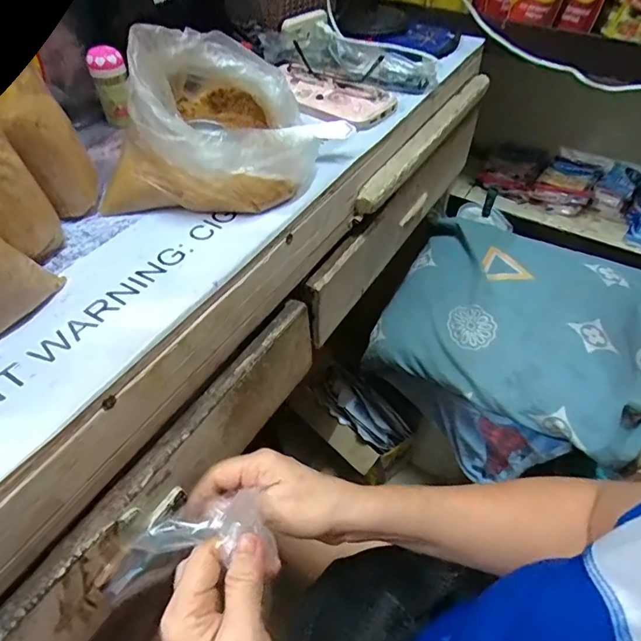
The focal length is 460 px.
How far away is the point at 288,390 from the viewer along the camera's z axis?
0.491 meters

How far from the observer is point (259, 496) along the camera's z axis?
33.7cm

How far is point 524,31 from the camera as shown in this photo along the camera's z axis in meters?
0.675

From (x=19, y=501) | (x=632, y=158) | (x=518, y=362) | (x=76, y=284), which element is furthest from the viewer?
(x=632, y=158)

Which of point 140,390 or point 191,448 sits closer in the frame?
point 140,390

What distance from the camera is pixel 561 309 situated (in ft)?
2.205

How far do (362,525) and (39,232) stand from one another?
327 mm

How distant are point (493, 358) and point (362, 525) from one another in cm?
38.1

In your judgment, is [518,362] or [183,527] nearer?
[183,527]

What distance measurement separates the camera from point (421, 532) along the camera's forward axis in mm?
345

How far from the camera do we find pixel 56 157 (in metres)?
0.365

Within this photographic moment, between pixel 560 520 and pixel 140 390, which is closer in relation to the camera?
pixel 140 390

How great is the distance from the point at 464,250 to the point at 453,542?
0.533 metres

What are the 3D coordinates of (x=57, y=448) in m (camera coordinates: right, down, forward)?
(-0.156, 0.076, 0.274)

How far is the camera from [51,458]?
0.898 feet

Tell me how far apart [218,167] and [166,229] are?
0.238ft

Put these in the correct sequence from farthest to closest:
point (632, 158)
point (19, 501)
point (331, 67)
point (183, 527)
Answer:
1. point (632, 158)
2. point (331, 67)
3. point (183, 527)
4. point (19, 501)

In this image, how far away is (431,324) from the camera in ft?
2.294

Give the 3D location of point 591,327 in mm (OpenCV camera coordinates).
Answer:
(381, 10, 652)

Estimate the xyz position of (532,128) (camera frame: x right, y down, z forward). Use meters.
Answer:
(0.428, -0.388, 0.932)

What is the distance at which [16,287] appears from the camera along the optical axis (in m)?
0.305

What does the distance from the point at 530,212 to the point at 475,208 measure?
10.5 cm

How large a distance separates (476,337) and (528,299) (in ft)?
0.365
